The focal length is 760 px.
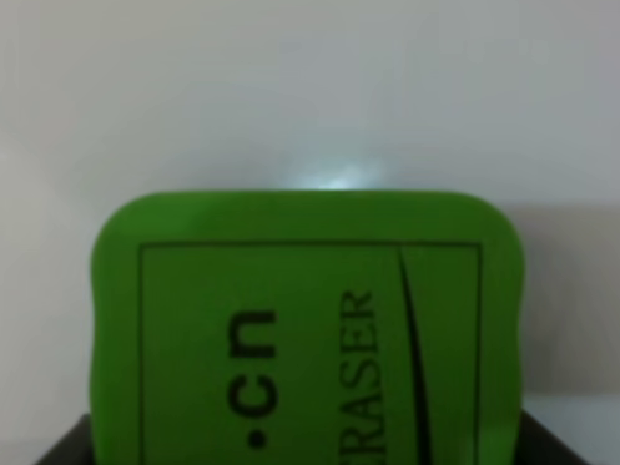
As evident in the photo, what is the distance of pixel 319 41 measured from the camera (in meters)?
0.126

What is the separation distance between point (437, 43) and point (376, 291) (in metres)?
0.051

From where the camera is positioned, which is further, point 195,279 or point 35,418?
point 35,418

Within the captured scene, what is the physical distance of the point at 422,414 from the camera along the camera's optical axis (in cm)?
9.6

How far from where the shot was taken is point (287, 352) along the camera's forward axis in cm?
9.5

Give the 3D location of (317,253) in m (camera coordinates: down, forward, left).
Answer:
(0.003, 0.095, -0.001)

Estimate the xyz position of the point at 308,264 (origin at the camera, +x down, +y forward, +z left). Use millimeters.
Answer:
(4, 95, 0)

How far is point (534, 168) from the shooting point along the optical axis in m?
0.128

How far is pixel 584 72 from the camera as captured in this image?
128mm

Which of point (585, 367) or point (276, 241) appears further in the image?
point (585, 367)

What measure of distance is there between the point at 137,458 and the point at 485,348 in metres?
0.046

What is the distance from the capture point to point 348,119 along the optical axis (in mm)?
127

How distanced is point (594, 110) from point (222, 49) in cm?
6.2

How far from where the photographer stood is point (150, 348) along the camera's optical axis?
0.310ft

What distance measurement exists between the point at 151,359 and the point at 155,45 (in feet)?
0.184

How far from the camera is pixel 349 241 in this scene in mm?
95

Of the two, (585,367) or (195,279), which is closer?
(195,279)

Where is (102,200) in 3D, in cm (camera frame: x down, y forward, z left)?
(-0.5, 12.7, 3.5)

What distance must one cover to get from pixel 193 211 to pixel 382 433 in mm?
37

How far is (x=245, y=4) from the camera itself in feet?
0.410

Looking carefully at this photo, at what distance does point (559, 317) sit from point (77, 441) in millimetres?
80
